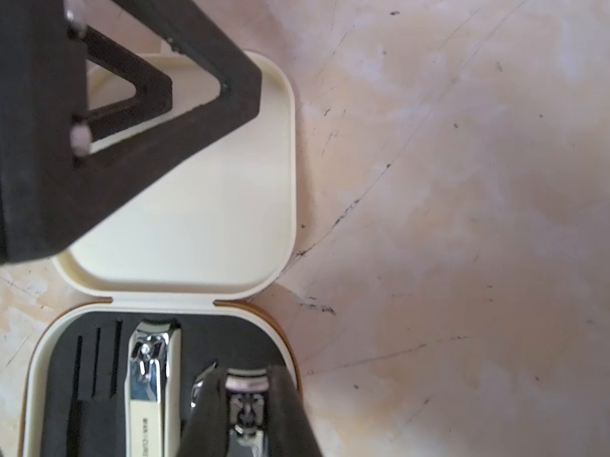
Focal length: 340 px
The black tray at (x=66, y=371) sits 126 millimeters from the camera.
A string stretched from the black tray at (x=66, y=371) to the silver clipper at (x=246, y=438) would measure 89 millimeters.
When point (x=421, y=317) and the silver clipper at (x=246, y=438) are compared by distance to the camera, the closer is the silver clipper at (x=246, y=438).
